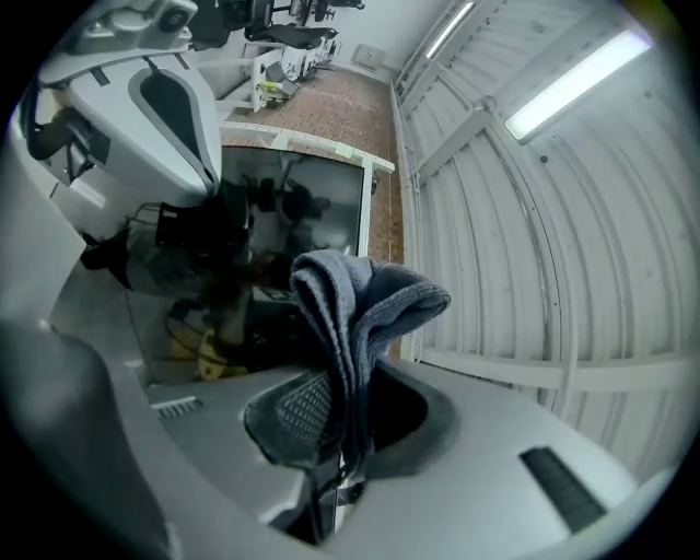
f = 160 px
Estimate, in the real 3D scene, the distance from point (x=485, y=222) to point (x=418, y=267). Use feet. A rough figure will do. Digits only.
2

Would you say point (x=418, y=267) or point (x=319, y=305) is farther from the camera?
point (x=418, y=267)

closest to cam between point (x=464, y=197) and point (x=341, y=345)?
point (x=341, y=345)

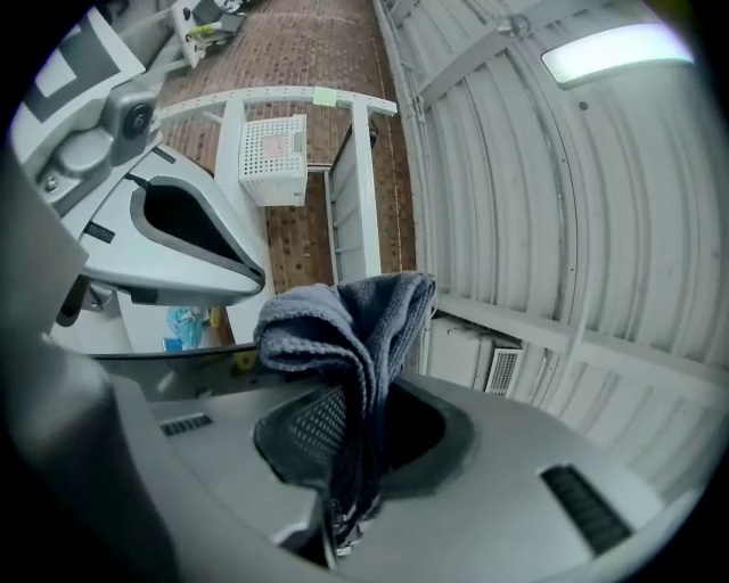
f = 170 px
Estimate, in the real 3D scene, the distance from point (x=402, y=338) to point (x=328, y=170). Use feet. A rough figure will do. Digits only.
4

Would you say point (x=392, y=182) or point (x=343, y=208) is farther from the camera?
point (x=392, y=182)

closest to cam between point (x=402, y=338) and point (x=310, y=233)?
point (x=402, y=338)

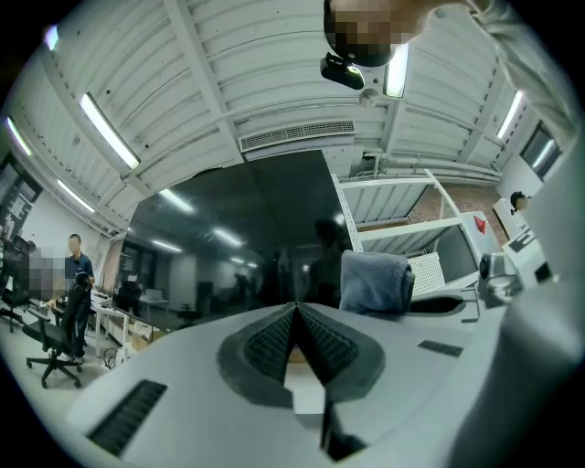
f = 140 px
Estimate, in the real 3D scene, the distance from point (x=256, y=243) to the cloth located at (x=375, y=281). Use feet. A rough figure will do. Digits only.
1

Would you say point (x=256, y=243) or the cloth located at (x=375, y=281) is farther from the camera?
point (x=256, y=243)

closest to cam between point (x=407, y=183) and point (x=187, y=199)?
point (x=187, y=199)

